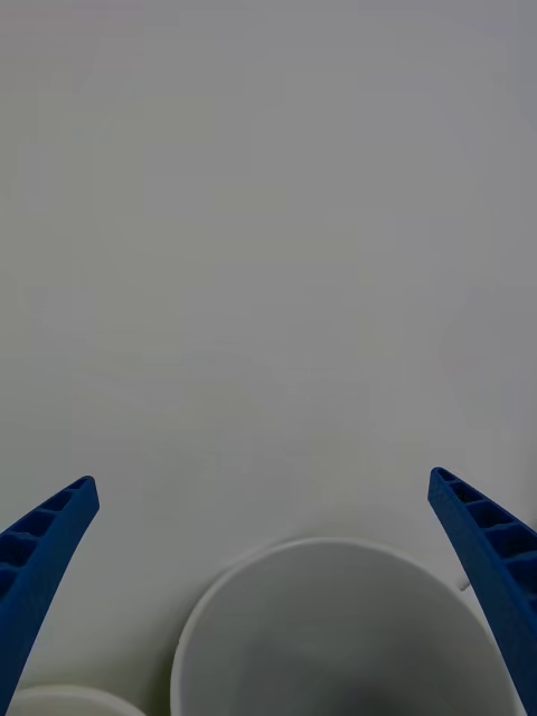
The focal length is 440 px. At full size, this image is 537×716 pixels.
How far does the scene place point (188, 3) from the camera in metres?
0.238

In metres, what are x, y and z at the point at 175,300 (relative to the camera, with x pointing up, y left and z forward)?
(0.037, 0.057, 0.272)

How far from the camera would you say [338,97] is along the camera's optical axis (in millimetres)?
297

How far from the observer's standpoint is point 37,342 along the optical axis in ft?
0.770

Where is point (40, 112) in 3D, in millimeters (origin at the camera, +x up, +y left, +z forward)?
(122, 111, 215)

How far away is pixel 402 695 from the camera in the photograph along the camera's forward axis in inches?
13.77

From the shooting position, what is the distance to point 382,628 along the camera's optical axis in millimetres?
359

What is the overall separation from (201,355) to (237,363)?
0.028m

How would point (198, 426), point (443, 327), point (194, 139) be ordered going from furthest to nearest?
point (443, 327) → point (198, 426) → point (194, 139)

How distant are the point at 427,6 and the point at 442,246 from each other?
0.574 feet

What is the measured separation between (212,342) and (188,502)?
11.4 cm

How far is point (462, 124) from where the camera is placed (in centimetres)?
36.0

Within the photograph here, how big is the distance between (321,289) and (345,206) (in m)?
0.063

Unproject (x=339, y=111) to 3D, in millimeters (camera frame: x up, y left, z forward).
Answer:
(171, -50, 300)

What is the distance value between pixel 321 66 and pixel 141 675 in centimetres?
44.2

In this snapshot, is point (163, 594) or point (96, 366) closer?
point (96, 366)

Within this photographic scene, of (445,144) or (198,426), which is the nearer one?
(198,426)

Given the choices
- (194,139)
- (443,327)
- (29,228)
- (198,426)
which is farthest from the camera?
(443,327)

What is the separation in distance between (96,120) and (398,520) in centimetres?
42.7

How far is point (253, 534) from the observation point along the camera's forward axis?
34.8 cm

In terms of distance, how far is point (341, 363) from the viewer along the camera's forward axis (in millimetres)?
356

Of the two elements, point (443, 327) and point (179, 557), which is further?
point (443, 327)

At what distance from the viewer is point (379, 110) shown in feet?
1.037
